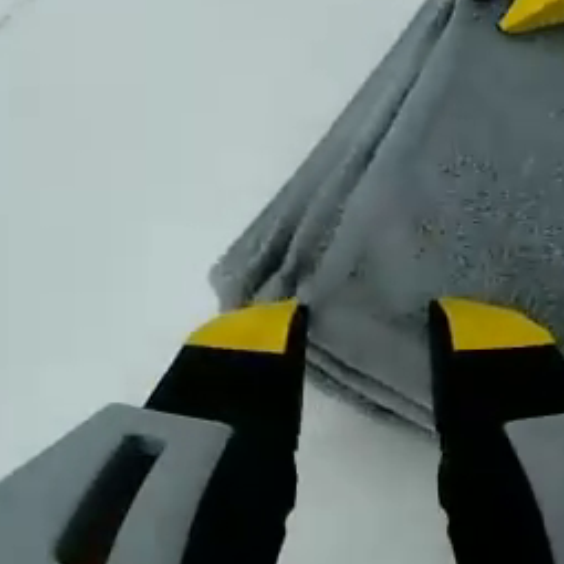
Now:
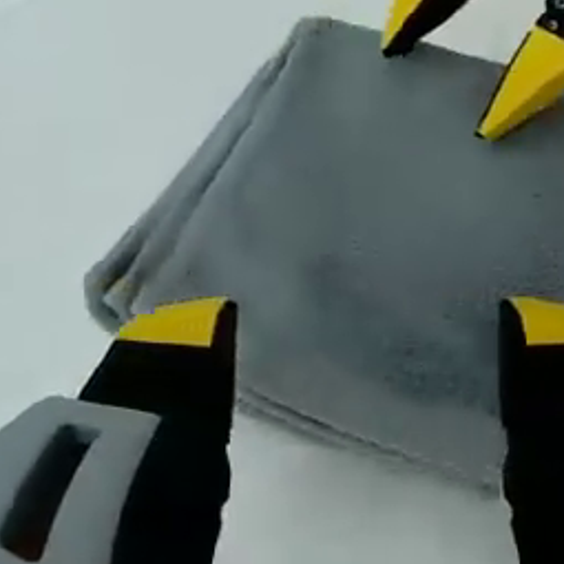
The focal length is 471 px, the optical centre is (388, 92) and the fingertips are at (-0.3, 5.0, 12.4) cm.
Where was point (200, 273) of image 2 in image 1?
[369, 259]
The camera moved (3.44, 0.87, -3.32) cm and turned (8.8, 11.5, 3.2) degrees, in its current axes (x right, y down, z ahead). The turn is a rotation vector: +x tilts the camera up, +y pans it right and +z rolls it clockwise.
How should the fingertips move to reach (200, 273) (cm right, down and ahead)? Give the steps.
In image 1: (369, 259)
Lens distortion: too large to triangulate
Depth by eye ≈ 15.1 cm
Right of the camera ≈ -6.8 cm
Down from the camera ≈ 6.5 cm
Offset = (right, down, depth) - fingertips = (-6.8, 6.5, 15.1) - (-0.3, 5.0, 12.4) = (-6.5, 1.5, 2.7) cm
Would the fingertips close on that exact spot? no
